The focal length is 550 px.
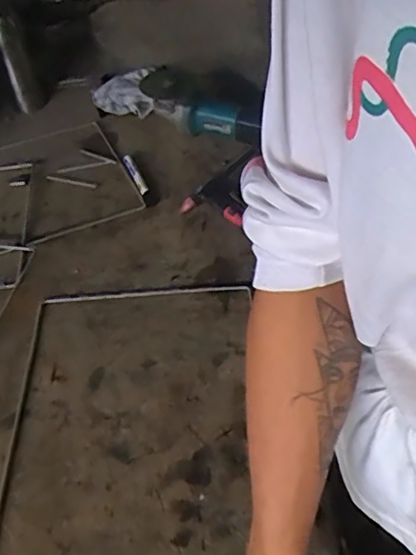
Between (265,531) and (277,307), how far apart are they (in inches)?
6.33

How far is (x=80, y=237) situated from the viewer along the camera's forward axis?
2.887 ft

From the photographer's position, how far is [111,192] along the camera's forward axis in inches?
38.25

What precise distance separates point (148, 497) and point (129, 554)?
6.0 cm

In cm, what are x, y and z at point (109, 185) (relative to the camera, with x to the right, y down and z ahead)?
(-17.3, -16.2, 98.6)

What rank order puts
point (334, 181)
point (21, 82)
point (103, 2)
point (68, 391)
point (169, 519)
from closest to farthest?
point (334, 181)
point (169, 519)
point (68, 391)
point (21, 82)
point (103, 2)

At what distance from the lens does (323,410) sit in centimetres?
36.0

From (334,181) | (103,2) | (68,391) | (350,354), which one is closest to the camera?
(334,181)

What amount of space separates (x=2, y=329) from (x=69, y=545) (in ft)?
1.03

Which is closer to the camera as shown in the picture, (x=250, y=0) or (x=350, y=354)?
(x=350, y=354)

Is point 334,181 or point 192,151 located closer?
point 334,181

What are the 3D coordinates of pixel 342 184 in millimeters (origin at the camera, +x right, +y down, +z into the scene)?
(68, -47, 280)

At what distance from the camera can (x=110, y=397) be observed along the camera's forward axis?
0.67 m

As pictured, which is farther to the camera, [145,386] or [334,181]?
[145,386]

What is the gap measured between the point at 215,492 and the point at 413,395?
318mm

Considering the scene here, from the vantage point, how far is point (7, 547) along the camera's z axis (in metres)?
0.56

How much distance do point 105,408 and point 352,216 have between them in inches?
18.62

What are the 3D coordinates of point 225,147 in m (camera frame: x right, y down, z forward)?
(0.033, -0.236, 1.013)

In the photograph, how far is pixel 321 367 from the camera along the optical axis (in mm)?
353

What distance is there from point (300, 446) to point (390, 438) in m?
0.09

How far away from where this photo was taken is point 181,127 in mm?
1075

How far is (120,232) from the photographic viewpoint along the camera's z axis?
2.921 ft

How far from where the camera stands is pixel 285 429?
36.2cm
